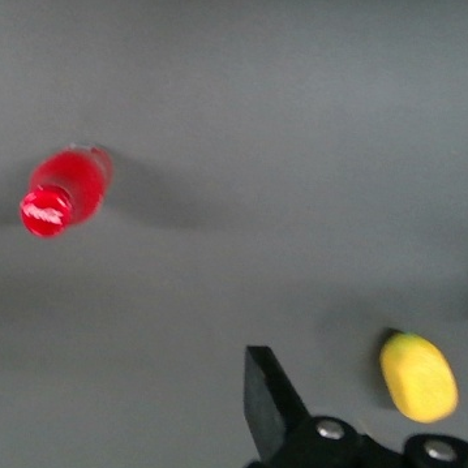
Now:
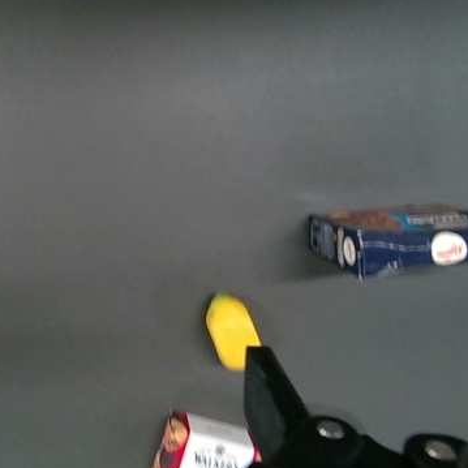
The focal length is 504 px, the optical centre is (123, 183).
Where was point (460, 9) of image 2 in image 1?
out of view
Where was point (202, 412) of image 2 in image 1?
hidden
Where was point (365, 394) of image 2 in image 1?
out of view
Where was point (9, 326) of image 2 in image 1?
[148, 345]
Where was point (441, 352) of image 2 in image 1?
out of view
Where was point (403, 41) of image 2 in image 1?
out of view
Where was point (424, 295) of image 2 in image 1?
out of view
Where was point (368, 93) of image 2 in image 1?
out of view
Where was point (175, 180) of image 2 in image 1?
[367, 190]
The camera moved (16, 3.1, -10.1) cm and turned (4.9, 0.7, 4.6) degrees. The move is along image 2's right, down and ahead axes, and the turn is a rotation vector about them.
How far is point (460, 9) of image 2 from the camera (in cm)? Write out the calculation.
Match in image 1: out of view, so can't triangulate
Estimated depth ≈ 55.2 cm
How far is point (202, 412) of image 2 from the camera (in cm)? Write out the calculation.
Match in image 1: hidden, so can't triangulate
Estimated depth ≈ 57.0 cm
